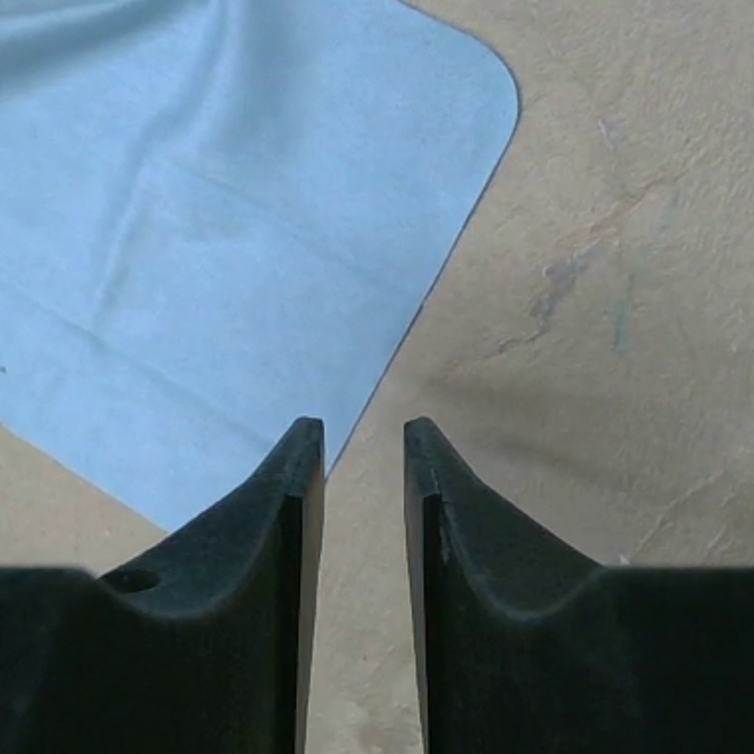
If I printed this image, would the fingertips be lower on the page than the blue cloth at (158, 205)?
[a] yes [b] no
a
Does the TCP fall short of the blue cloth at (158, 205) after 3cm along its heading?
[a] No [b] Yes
b
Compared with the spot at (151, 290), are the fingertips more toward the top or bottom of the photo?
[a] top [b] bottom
b
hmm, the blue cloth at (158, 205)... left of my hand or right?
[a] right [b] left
b
